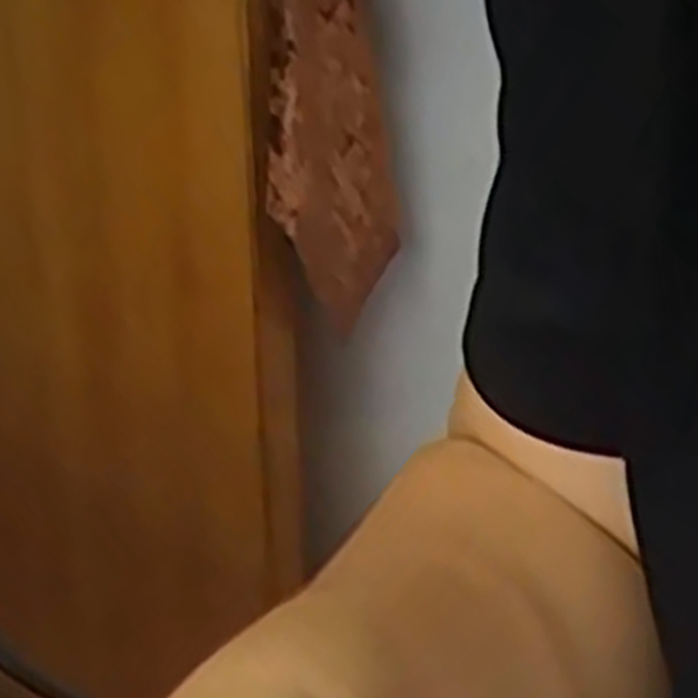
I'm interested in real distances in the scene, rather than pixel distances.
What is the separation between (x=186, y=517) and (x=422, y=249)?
0.346 metres

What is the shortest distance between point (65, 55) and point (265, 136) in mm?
297

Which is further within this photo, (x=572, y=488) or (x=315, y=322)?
(x=315, y=322)

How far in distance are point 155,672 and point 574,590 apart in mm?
964

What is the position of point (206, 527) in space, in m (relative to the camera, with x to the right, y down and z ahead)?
(-0.136, 0.171, 1.263)

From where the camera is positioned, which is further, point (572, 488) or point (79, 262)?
point (79, 262)

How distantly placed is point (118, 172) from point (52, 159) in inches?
2.45

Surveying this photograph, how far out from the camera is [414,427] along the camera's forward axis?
1.173 metres

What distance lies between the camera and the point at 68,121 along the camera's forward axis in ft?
4.024

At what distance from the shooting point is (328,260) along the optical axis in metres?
1.102

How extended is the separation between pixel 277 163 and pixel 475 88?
0.805 ft

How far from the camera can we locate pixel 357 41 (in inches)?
42.73

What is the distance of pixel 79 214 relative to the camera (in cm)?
125.0

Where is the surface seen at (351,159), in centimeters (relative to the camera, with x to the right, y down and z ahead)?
(0.2, -16.4, 110.5)

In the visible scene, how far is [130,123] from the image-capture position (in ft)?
3.967

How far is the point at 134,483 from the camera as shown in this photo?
4.105ft

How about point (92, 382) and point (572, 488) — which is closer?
point (572, 488)

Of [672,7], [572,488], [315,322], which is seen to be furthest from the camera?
[315,322]

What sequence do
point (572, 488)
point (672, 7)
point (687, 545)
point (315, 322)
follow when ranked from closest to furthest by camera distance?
point (672, 7) < point (687, 545) < point (572, 488) < point (315, 322)

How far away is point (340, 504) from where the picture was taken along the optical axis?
118.3 cm

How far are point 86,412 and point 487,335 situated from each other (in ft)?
3.145

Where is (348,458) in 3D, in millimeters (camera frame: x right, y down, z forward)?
(0, 98, 1170)

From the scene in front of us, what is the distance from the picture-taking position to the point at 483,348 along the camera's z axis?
0.344 meters
